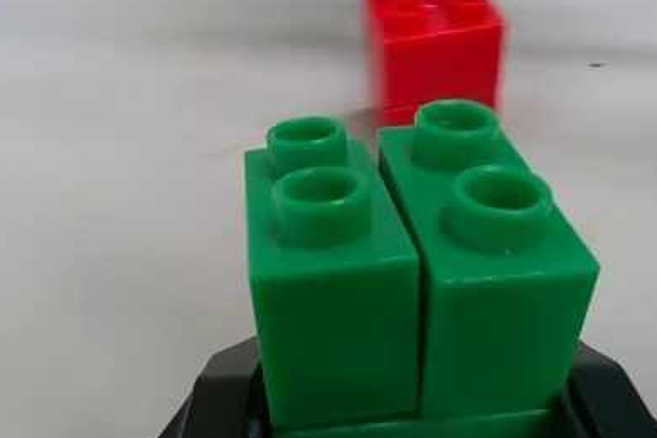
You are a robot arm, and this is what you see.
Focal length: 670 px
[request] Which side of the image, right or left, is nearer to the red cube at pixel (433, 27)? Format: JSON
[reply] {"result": "right"}
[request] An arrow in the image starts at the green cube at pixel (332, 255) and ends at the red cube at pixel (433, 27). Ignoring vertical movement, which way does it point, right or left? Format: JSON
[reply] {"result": "right"}
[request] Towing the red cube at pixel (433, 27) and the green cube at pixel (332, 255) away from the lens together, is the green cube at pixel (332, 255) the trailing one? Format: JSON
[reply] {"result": "yes"}
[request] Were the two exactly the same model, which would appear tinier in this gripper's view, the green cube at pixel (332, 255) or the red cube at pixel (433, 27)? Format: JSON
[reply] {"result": "the red cube"}
